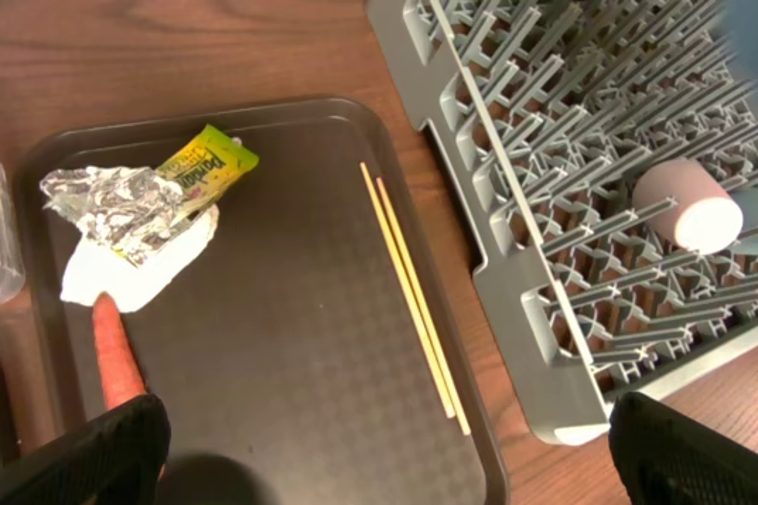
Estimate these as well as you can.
[request] A person stands in front of the camera, facing it. Which of their hands, left or right, is farther from the yellow packet @ (212,161)?
[1] right
[2] left
[reply] [2] left
[request] Were the yellow packet @ (212,161) moved across to the gripper's other side, would it appear left of the gripper in the image?
[1] yes
[2] no
[reply] [2] no
[request] Which direction, left or right, in the image should the carrot @ (119,369) be carried to place it onto the small pink cup @ (700,225)?
[1] right
[2] left
[reply] [1] right
[request] Sweeping your gaze down the frame from its upper edge, which would you notice first, the carrot @ (119,369) or the small pink cup @ (700,225)?
[1] the carrot
[2] the small pink cup
[reply] [2] the small pink cup
